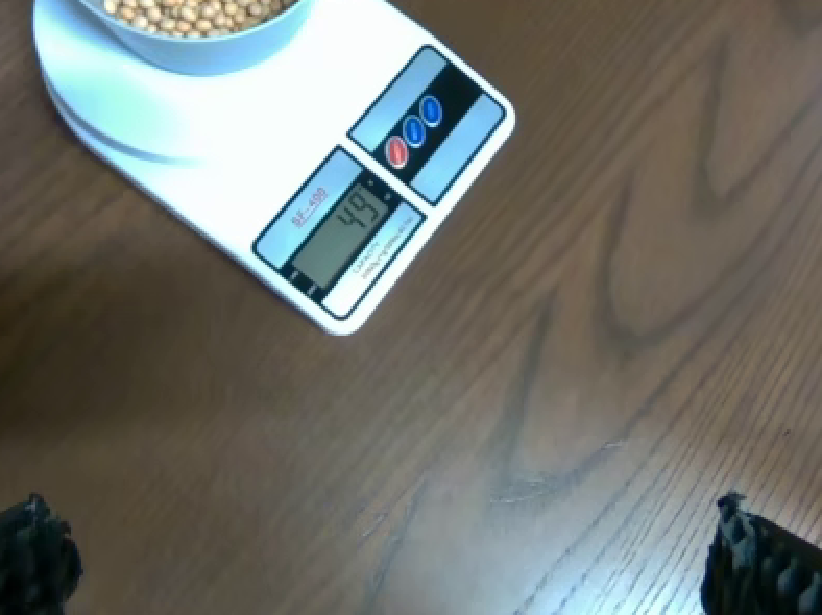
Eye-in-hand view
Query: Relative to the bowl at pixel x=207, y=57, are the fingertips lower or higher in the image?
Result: The fingertips are lower in the image.
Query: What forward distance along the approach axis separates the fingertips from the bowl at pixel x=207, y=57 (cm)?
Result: The bowl at pixel x=207, y=57: 22.8 centimetres.
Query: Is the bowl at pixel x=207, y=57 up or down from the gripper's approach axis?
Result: Move the gripper up.
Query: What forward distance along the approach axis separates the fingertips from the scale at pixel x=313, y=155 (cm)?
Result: The scale at pixel x=313, y=155: 25.4 centimetres.
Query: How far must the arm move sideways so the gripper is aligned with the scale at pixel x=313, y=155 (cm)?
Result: About 3.9 centimetres left.
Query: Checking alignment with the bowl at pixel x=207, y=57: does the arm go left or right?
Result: Left!
